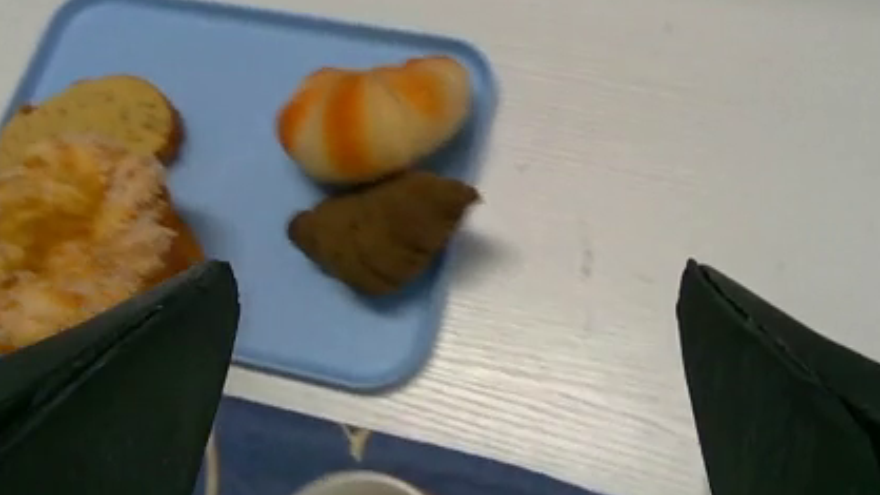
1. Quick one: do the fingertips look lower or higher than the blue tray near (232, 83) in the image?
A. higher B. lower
B
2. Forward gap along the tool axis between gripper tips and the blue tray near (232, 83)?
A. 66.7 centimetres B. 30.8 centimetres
B
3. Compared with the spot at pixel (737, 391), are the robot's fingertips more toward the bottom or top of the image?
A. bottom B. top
B
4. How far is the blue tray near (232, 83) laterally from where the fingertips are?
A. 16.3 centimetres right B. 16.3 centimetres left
B
